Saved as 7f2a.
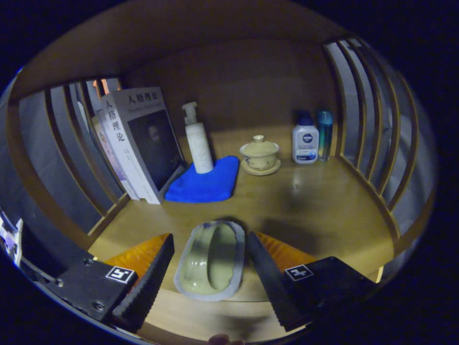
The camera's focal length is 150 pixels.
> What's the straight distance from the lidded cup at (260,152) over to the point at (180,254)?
0.247 metres
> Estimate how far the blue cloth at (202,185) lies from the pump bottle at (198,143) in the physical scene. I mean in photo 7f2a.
0.104 metres
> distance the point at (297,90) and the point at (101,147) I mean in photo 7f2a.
0.445 metres
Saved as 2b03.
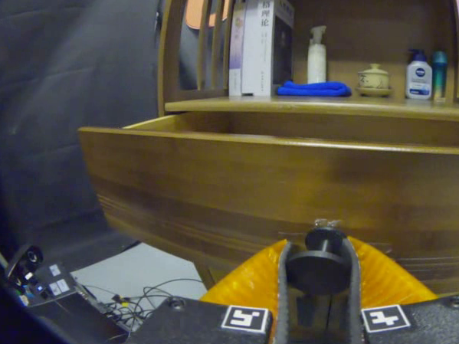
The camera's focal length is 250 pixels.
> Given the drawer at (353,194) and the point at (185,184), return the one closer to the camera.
The drawer at (353,194)
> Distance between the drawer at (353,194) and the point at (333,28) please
0.561 metres
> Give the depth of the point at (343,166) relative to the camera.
0.126 metres
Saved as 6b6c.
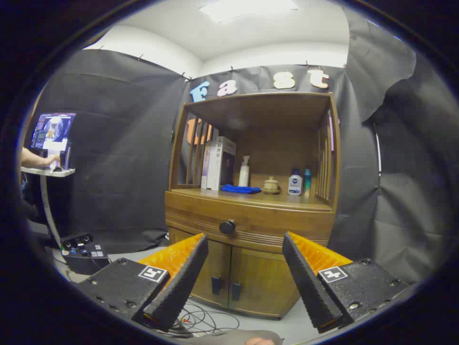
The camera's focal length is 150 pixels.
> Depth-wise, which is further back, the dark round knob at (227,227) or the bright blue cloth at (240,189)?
The bright blue cloth
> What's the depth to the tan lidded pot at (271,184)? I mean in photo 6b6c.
0.658 metres
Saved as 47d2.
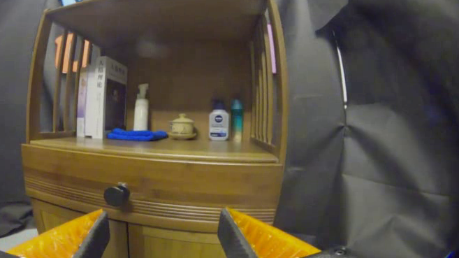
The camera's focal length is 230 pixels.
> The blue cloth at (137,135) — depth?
0.569 metres
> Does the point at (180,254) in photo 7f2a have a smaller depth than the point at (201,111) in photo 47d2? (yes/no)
Yes
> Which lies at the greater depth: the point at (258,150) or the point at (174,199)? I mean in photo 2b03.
The point at (174,199)
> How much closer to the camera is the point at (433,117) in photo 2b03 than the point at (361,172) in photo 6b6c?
0.494 metres
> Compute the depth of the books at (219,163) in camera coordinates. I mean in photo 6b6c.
0.676 metres
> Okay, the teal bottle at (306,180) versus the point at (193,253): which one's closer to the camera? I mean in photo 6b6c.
The point at (193,253)
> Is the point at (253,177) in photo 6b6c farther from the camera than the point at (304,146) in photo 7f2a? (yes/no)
Yes
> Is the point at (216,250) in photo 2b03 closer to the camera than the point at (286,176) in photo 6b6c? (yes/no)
Yes
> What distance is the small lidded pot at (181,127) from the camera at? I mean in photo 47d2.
0.639 metres
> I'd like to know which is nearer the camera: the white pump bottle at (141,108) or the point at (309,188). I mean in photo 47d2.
The white pump bottle at (141,108)
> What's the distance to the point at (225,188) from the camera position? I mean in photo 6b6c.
0.666 metres
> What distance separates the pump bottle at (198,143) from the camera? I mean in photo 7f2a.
0.320 metres
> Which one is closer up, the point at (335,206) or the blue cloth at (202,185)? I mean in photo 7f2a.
The point at (335,206)
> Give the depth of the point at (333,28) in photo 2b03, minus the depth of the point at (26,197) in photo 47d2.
-0.443 metres
